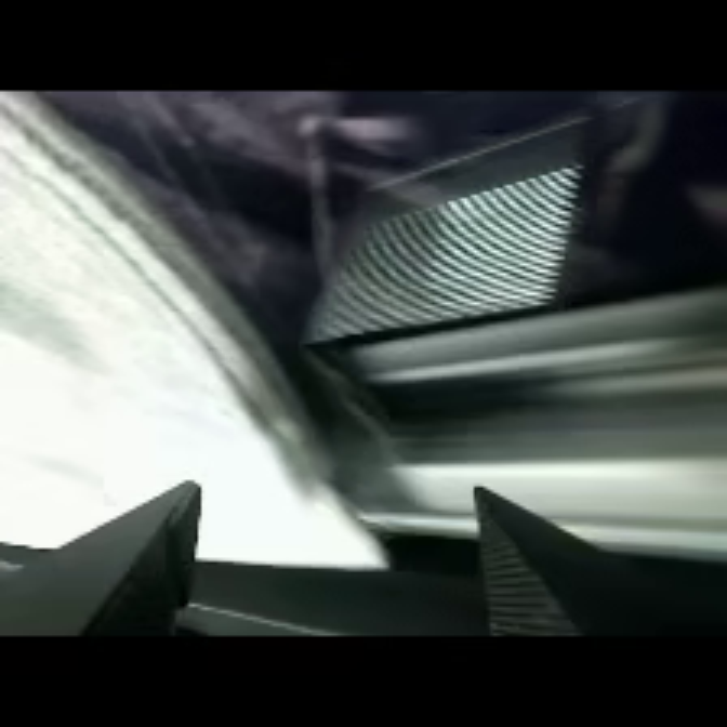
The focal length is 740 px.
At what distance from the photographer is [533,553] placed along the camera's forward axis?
0.506 feet

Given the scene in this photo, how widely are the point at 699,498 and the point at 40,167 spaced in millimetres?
154

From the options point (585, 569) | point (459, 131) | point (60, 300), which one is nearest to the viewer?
point (459, 131)

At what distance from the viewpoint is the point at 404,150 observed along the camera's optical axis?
11.1 cm

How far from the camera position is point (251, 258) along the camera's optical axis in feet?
0.48

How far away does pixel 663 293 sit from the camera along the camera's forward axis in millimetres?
119

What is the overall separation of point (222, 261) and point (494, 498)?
0.09 meters

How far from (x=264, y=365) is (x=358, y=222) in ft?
0.19

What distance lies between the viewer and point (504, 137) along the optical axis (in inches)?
4.09

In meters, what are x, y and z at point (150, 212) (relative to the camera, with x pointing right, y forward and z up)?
(-0.032, 0.143, 0.037)

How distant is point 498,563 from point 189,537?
7.6 centimetres

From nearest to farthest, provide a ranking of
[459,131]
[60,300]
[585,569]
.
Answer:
1. [459,131]
2. [585,569]
3. [60,300]

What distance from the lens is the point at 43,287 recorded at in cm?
17.7

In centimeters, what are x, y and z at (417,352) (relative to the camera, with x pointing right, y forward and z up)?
(2.1, 15.6, 1.1)

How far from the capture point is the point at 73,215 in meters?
0.15

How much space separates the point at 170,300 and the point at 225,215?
0.112 ft

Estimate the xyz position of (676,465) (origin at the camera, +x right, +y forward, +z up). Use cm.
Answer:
(7.6, 15.9, -1.3)

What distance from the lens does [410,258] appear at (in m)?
0.13

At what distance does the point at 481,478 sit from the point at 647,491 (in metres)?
0.04

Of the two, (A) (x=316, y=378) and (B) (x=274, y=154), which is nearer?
(B) (x=274, y=154)

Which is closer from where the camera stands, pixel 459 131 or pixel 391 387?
pixel 459 131

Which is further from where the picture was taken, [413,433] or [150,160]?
[413,433]

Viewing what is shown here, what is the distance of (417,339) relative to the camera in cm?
15.2
